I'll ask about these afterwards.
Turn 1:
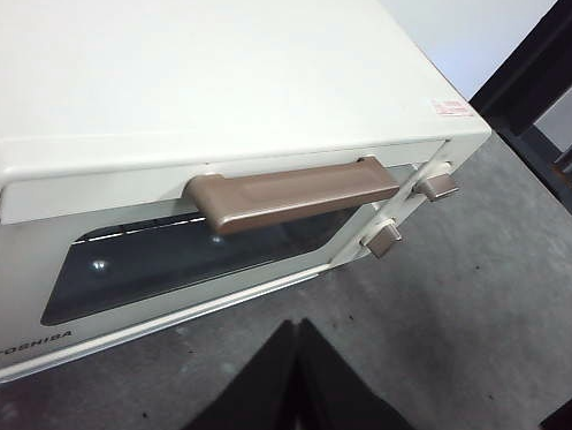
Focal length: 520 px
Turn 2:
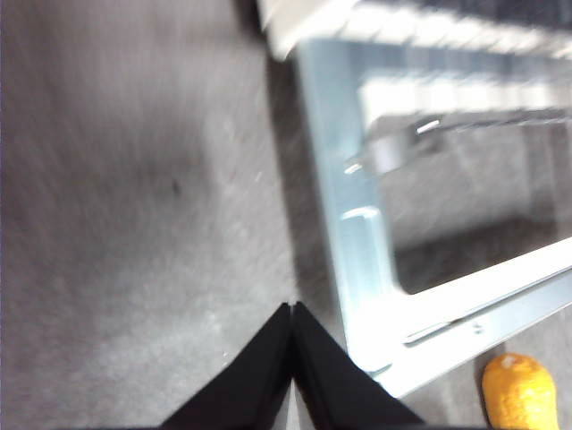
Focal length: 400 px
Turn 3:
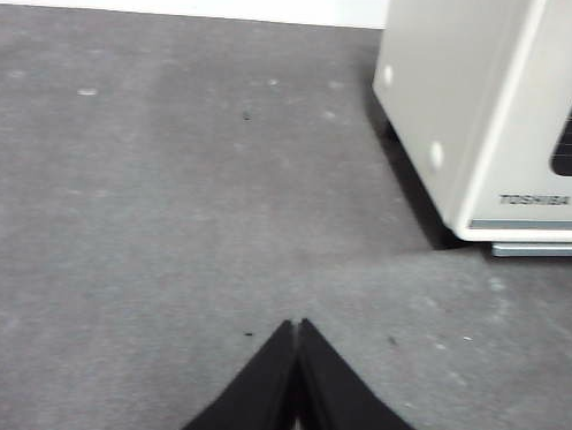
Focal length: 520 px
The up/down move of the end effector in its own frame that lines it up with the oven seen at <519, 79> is 4.1 centimetres up.
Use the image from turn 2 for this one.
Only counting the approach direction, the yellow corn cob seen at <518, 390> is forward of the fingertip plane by 9.7 centimetres.
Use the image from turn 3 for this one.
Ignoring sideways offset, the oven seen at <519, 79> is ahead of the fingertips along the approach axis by 15.0 centimetres.
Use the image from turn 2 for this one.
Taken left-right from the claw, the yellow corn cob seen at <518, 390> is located 14.2 centimetres to the right.
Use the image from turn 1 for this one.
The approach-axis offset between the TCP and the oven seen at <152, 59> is 15.3 centimetres.
